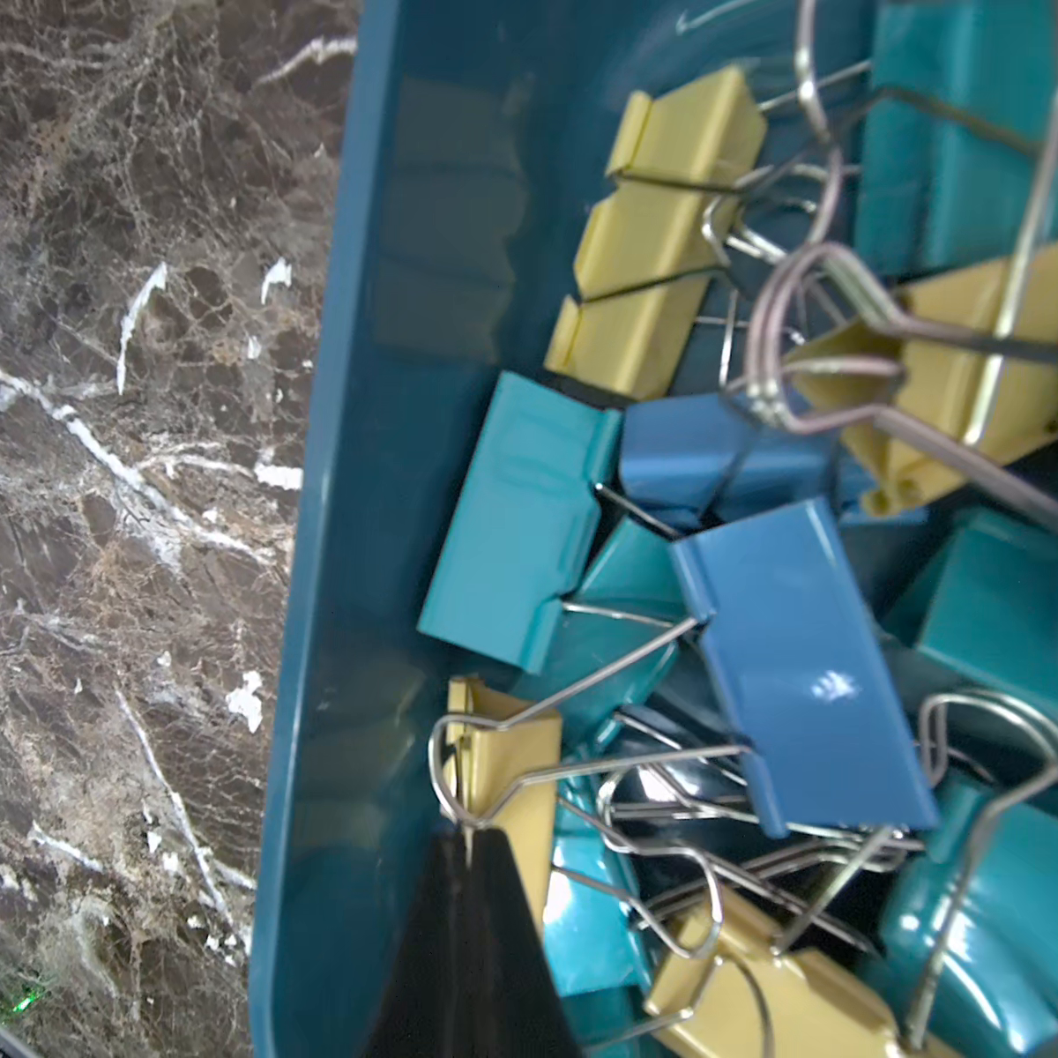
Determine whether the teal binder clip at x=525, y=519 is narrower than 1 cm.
no
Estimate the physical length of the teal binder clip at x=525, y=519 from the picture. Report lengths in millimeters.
approx. 49 mm
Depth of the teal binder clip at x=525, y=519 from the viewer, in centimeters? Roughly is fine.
approx. 12 cm
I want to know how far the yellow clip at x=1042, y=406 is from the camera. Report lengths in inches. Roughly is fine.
approx. 3 in
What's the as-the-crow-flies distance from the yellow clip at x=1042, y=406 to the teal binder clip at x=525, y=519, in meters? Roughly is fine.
approx. 0.08 m
